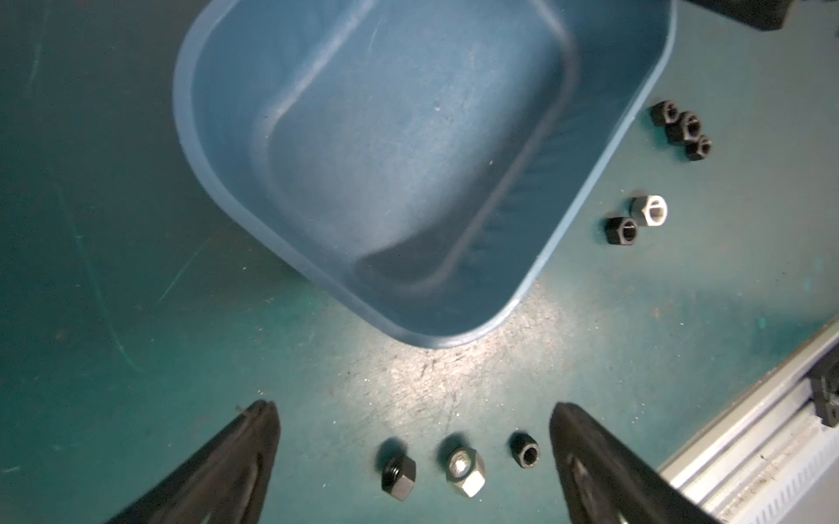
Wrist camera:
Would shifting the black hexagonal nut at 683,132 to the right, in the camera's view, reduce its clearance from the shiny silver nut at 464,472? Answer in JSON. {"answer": "no"}
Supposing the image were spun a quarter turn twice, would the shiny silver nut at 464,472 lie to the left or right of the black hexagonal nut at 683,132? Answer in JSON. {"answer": "right"}
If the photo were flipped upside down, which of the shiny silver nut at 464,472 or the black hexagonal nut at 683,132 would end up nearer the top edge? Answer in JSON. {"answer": "the shiny silver nut"}
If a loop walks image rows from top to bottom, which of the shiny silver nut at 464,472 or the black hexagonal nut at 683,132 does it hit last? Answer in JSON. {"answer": "the shiny silver nut"}
